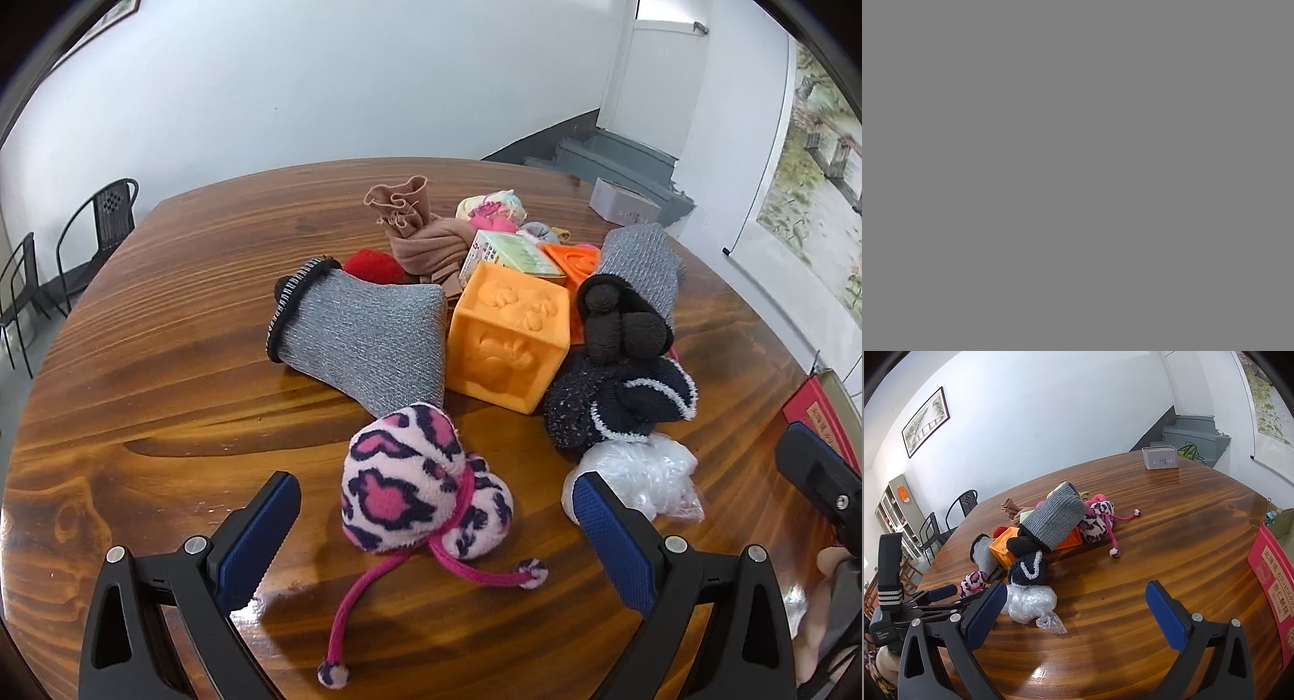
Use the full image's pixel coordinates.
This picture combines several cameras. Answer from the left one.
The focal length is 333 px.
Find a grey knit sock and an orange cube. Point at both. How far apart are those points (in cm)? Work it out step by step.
Grey knit sock: pixel (367, 340), depth ≈ 14.7 cm
Orange cube: pixel (512, 334), depth ≈ 14.4 cm
Difference across the image ≈ 6.5 cm
Depth difference = 14.7 − 14.4 = 0.3 cm
Total distance = √(difference across the image² + depth difference²) = √(6.5² + 0.3²) = 6.5 cm
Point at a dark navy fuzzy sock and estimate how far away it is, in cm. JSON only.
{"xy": [620, 404], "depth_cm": 13.1}
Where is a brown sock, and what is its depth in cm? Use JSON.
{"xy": [426, 237], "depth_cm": 21.7}
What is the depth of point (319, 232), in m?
0.299
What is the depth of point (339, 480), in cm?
14.0
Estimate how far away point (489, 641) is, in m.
0.099
